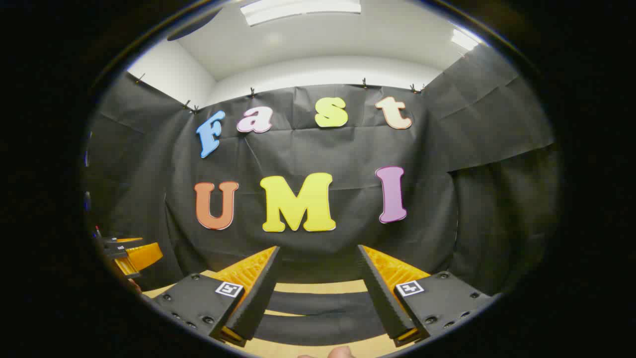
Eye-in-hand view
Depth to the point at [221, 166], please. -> ~29.2 inches.
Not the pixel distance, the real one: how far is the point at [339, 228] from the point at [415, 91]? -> ~46.7 inches.
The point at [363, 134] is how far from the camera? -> ~29.9 inches.
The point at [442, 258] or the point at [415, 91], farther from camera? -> The point at [415, 91].
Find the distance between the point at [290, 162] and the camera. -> ~29.1 inches.
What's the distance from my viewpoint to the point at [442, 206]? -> ~26.1 inches.
